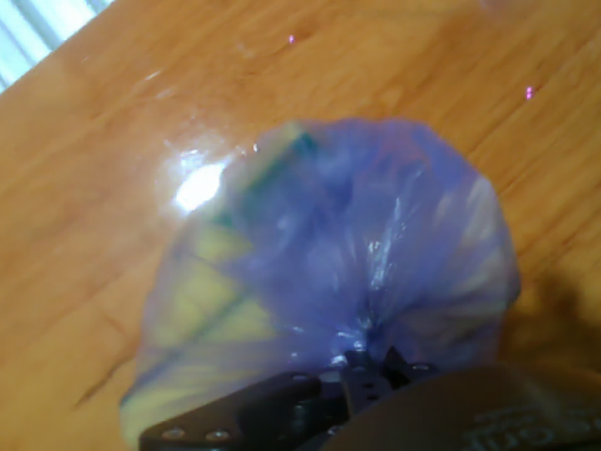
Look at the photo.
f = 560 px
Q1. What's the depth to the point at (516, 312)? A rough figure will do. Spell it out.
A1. forty-three centimetres

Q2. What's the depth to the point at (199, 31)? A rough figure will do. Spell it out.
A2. forty-three centimetres

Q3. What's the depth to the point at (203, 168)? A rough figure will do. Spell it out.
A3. forty-three centimetres

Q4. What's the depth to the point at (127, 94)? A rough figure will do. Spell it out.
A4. forty-two centimetres

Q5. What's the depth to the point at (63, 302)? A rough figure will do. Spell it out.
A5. forty-two centimetres

